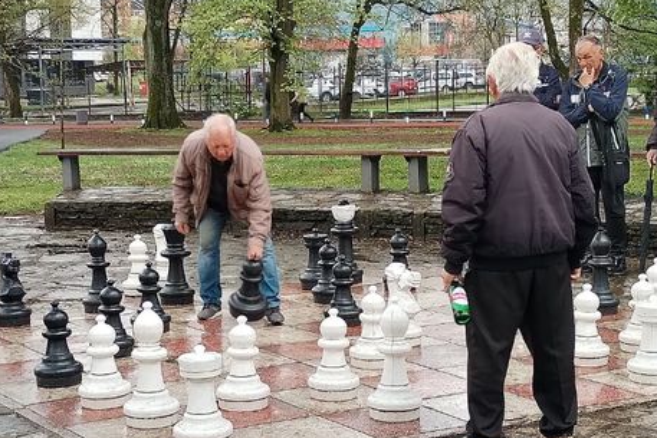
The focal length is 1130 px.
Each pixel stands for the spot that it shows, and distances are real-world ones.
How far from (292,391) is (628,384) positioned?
1782mm

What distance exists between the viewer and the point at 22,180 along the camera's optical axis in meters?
18.2

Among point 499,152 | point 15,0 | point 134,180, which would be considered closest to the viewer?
point 499,152

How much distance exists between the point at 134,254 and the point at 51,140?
1928 centimetres

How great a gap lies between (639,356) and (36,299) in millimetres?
4763

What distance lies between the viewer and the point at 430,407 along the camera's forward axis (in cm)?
558

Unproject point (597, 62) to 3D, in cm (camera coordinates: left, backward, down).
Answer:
(-213, -899, -124)

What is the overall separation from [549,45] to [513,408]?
2429 centimetres

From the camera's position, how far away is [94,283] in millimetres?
8222

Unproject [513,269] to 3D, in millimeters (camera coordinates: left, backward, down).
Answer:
(-747, -4557, 203)

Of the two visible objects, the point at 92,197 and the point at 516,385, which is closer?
the point at 516,385

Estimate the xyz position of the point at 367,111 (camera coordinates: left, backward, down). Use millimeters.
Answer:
(-1454, -42462, -4040)

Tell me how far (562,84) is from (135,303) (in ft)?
13.2

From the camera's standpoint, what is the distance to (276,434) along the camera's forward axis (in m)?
5.13

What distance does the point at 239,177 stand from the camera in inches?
292

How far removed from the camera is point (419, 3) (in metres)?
33.2

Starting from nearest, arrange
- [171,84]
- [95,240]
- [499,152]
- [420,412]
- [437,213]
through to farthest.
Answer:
[499,152]
[420,412]
[95,240]
[437,213]
[171,84]

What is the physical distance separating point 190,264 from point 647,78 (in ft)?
87.0

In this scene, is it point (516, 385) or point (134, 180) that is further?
point (134, 180)

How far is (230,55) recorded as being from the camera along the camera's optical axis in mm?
30072

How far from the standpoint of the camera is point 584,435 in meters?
5.13

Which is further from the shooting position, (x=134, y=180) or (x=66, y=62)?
(x=66, y=62)

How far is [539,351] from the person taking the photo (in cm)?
474
